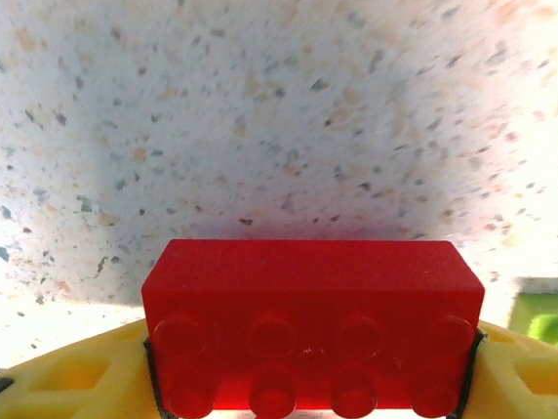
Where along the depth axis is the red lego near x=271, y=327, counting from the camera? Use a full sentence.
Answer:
From where the picture was taken, the red lego near x=271, y=327 is about 73 mm away.
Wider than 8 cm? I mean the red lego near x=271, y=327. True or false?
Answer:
False.
